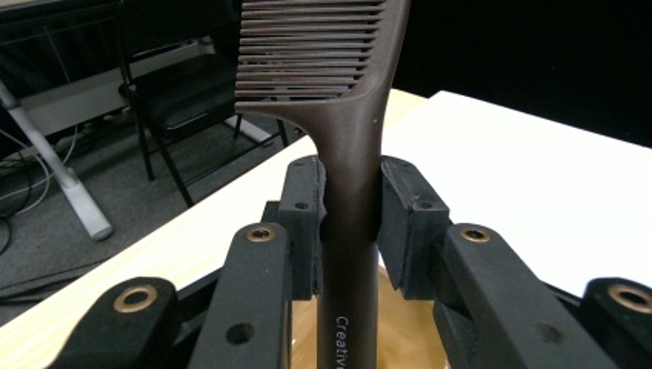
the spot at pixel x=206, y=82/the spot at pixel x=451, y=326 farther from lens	The spot at pixel x=206, y=82.
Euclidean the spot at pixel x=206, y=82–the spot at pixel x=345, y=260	114.2 centimeters.
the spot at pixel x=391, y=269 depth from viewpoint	9.2 centimeters.
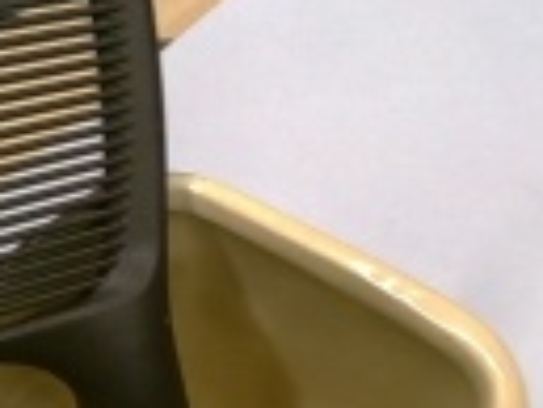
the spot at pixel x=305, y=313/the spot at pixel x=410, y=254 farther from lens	The spot at pixel x=410, y=254.
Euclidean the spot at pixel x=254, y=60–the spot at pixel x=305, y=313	21.6 centimeters.
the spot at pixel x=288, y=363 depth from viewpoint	17.5 centimeters.
